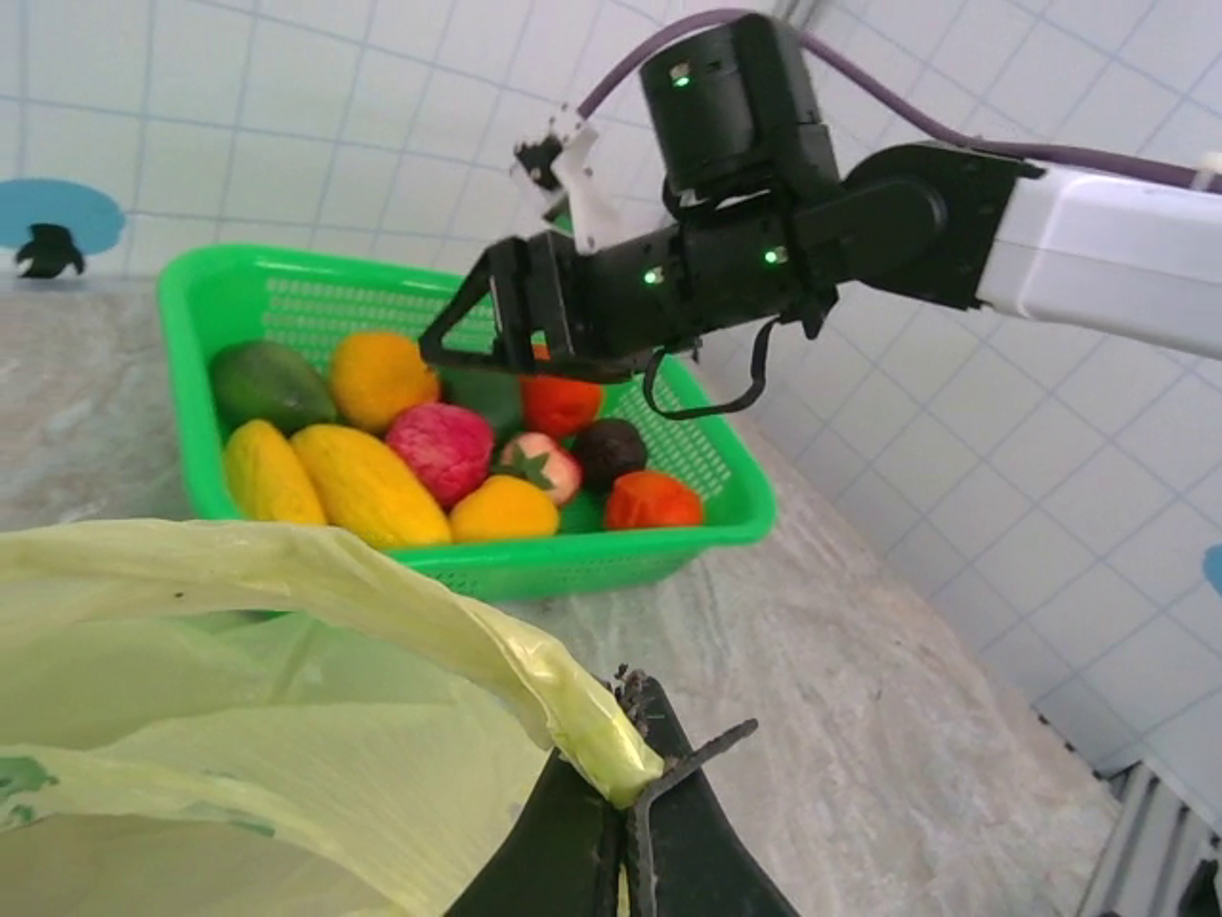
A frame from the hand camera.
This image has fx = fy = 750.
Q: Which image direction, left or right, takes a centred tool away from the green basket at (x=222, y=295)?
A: right
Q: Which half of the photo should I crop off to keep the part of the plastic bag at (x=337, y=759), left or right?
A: right
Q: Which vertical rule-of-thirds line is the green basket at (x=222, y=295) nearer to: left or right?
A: left
